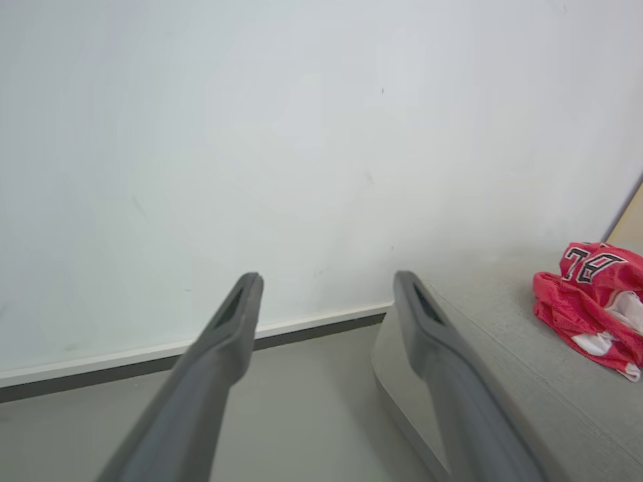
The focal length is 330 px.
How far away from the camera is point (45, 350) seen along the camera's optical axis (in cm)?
53.9

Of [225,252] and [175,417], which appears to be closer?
[175,417]

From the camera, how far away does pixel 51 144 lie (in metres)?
0.42

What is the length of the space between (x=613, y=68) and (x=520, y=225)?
483mm

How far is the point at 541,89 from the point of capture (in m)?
0.78

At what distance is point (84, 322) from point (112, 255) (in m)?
0.14

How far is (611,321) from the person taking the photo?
40.1 cm

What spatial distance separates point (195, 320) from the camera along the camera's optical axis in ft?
2.14

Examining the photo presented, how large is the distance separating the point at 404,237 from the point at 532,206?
1.664ft

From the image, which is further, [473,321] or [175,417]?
[473,321]

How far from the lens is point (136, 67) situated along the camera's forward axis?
1.404ft

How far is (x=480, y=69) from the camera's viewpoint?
2.213 ft

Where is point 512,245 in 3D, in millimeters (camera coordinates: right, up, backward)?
(633, -15, -1071)

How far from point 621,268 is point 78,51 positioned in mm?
733

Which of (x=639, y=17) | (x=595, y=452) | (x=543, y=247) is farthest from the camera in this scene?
(x=543, y=247)

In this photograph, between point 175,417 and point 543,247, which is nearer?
point 175,417

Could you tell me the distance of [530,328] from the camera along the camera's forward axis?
17.95 inches

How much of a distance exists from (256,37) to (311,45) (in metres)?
0.09

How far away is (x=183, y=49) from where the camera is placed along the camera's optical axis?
0.44 meters

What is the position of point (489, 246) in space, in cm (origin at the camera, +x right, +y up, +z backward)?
(52.5, -1.8, -101.3)

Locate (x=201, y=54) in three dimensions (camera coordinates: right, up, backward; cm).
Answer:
(-16.4, 25.7, -45.4)

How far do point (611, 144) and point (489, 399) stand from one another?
140.0 cm

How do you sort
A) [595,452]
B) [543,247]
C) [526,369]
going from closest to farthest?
[595,452]
[526,369]
[543,247]
